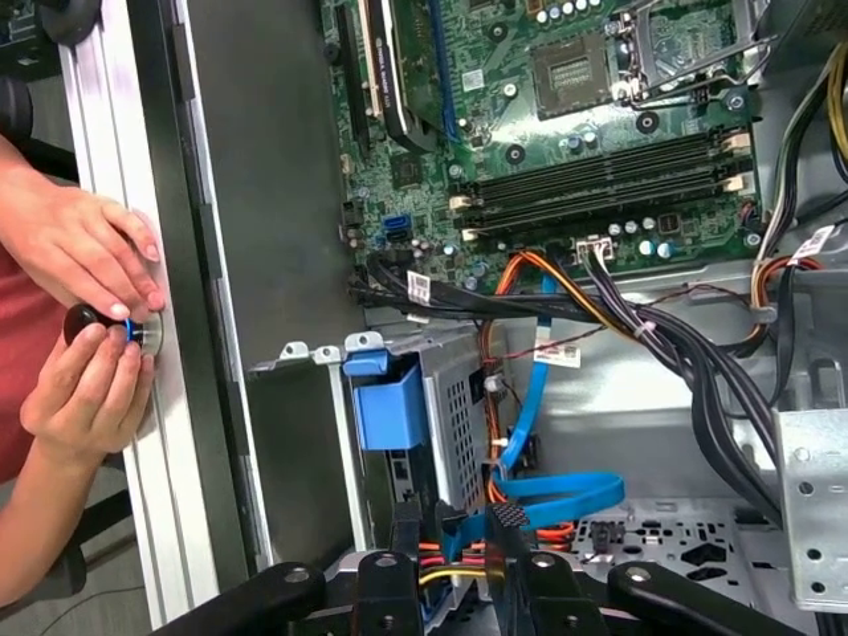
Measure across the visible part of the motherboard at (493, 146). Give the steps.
Real size ≈ 25.0 cm
Edge pixels: (339, 146), (751, 146)
Apparent size = 751 - 339 = 412 px
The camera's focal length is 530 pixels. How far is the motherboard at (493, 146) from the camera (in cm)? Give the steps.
Depth = focal length * real size / apparent size = 530 * 25.0 / 412 = 32.2 cm
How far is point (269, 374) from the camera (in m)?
0.26
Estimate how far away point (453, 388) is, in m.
0.24
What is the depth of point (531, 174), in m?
0.31
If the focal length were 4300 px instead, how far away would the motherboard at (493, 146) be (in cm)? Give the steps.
Depth = focal length * real size / apparent size = 4300 * 25.0 / 412 = 260.9 cm
